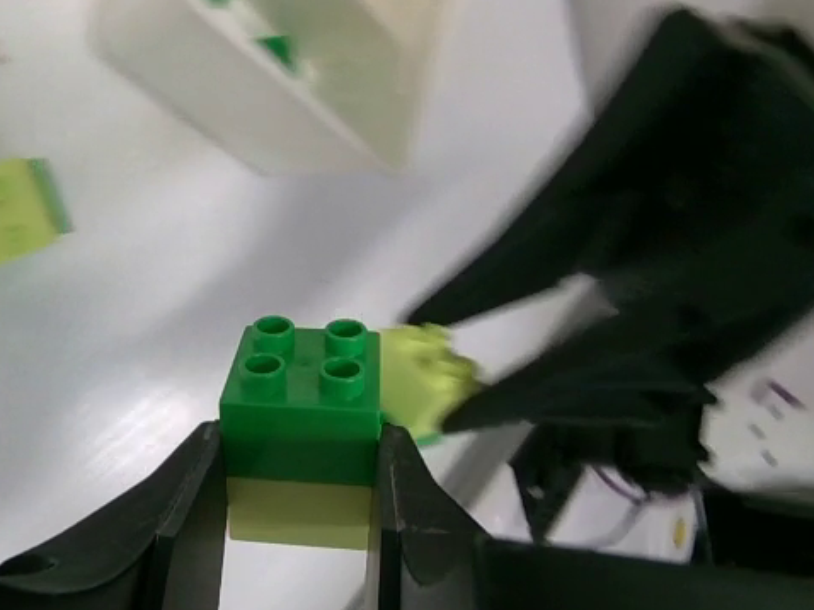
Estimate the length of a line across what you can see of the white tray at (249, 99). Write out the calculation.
Physical span ~ 16.1 cm
Edges: (108, 64), (433, 64)
Span in the image = 433 - 108 = 325 px
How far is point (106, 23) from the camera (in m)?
0.301
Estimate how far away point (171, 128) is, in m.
0.340
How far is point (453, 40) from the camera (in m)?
0.506
